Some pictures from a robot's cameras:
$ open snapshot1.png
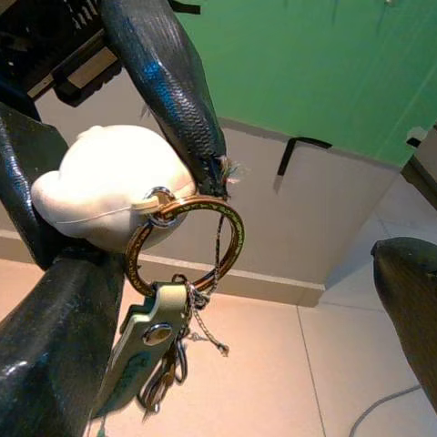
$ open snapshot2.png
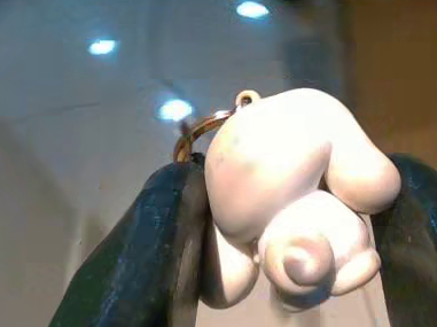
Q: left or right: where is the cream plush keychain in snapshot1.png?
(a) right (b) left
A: b
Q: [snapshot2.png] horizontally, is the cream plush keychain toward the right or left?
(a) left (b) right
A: b
